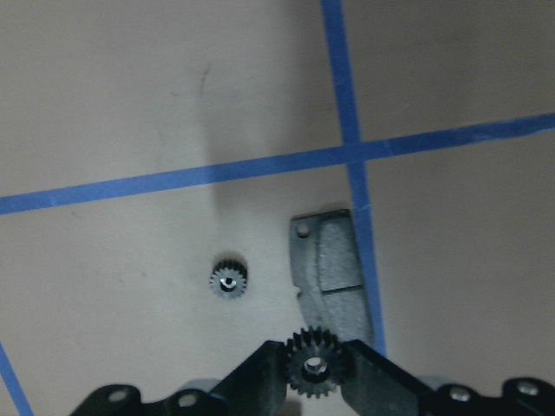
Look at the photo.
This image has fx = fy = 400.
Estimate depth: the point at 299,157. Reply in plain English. The estimated depth of the point at 299,157 from the camera is 21.8 centimetres.
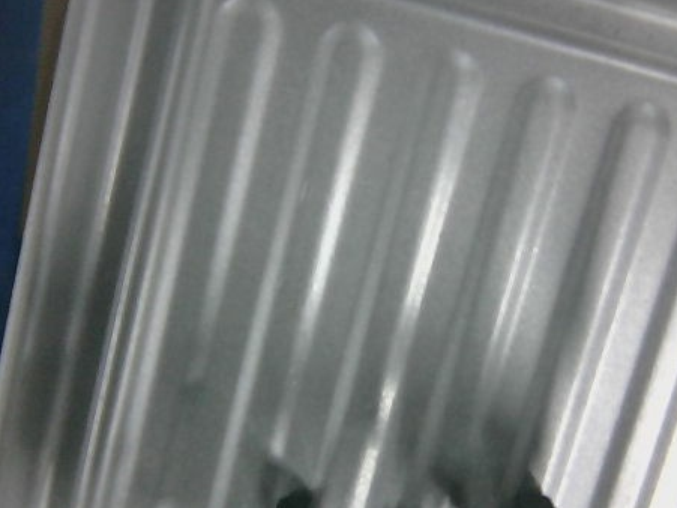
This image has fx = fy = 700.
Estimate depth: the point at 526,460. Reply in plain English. The estimated depth of the point at 526,460 from the camera is 14.7 centimetres.
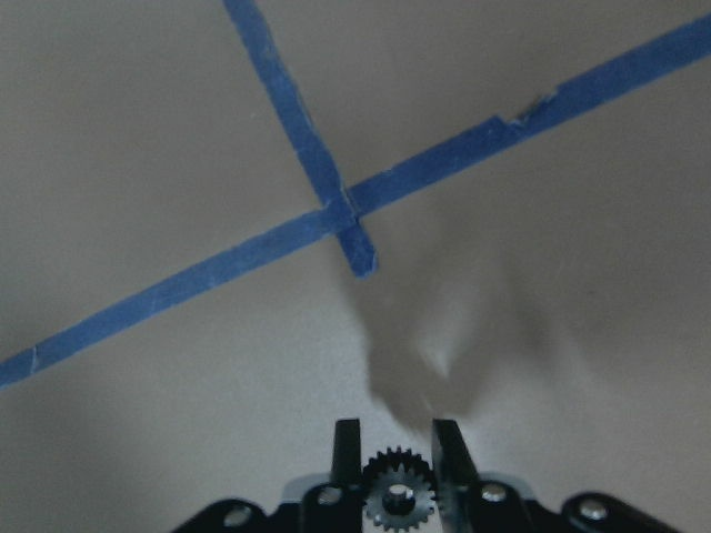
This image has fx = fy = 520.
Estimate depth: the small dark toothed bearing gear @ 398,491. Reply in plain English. The estimated depth of the small dark toothed bearing gear @ 398,491 from the camera is 15.2 centimetres.
